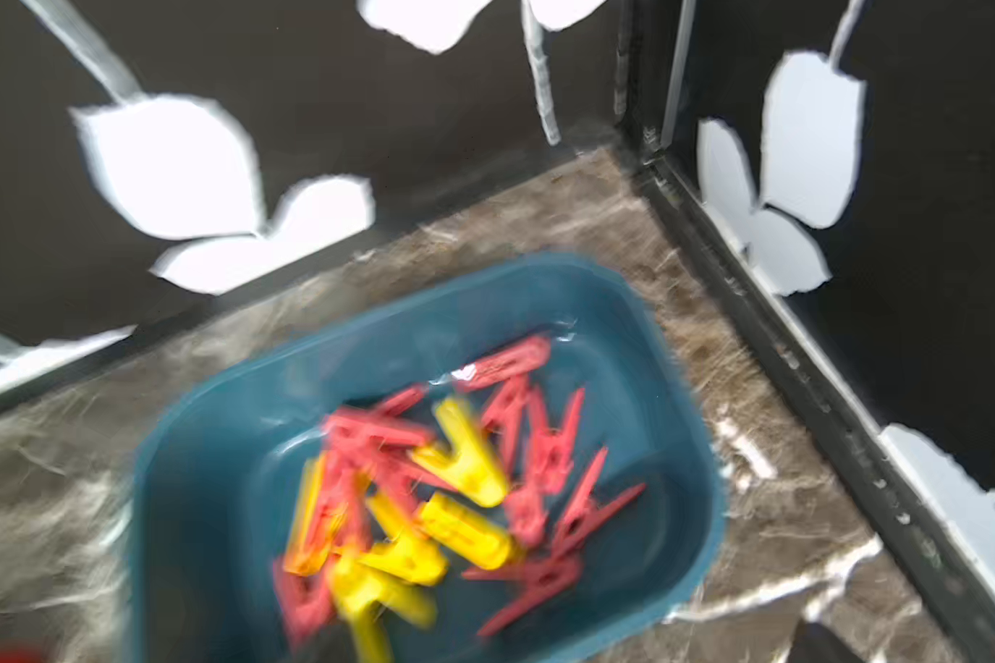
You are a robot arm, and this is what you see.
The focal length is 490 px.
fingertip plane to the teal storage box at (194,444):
13.3 centimeters
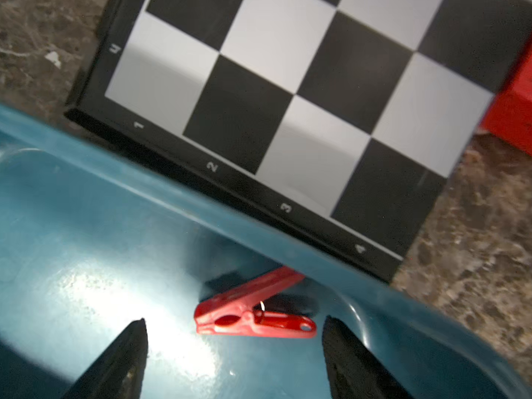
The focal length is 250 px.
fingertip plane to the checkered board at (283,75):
3.8 centimeters
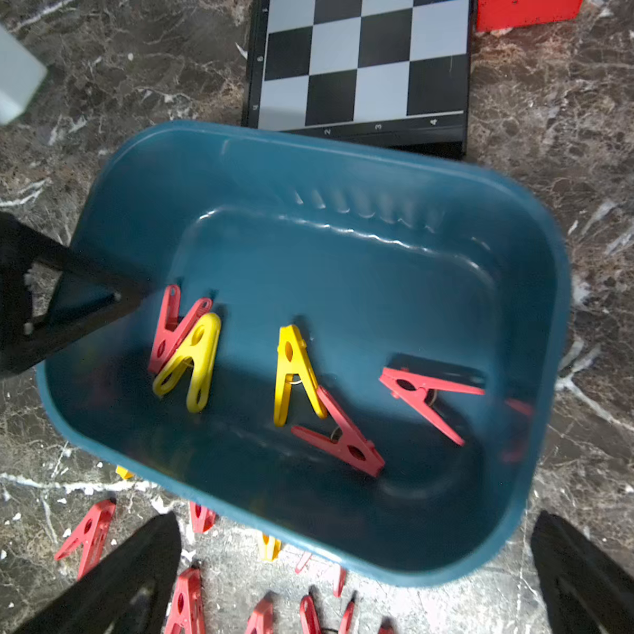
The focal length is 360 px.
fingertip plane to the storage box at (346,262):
16.0 centimeters
